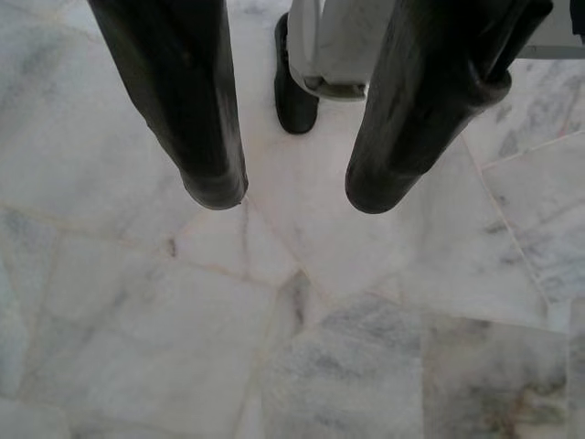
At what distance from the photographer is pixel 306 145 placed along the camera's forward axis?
62.1 centimetres

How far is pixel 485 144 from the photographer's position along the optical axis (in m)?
0.66

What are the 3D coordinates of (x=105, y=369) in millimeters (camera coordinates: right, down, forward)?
(-336, 270, 636)

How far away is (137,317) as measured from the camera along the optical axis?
628 mm

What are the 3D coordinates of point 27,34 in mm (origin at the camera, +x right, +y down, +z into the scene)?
(-413, -285, 553)

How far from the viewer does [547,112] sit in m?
0.67

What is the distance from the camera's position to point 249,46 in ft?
1.92

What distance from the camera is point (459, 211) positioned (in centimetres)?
67.0

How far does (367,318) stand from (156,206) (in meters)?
0.43

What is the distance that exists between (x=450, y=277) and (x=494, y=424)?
33.9cm

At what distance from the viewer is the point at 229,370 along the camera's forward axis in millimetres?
658

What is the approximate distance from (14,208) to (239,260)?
376 millimetres

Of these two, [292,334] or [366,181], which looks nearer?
[366,181]

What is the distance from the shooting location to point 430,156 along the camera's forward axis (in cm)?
7.1

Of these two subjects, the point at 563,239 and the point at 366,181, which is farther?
the point at 563,239

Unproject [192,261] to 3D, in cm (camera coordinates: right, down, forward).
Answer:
(-17.8, 7.5, 62.5)

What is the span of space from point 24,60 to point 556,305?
3.448ft

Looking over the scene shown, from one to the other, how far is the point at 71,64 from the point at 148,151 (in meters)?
0.18

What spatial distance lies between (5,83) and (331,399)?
77.3 centimetres

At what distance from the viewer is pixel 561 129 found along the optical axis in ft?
2.21
